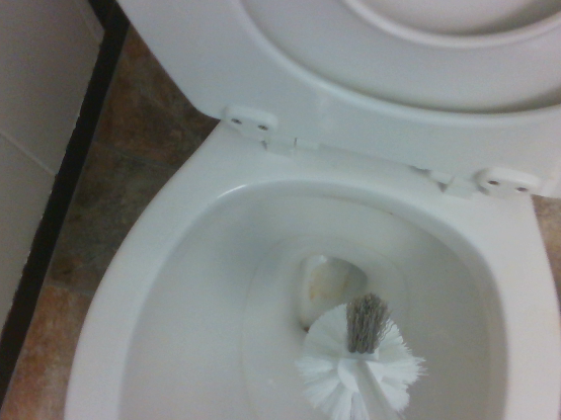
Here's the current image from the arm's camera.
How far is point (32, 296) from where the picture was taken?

~80.3 cm.

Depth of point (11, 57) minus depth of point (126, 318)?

~25.6 cm.

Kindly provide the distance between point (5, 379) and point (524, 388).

~63.8 cm.

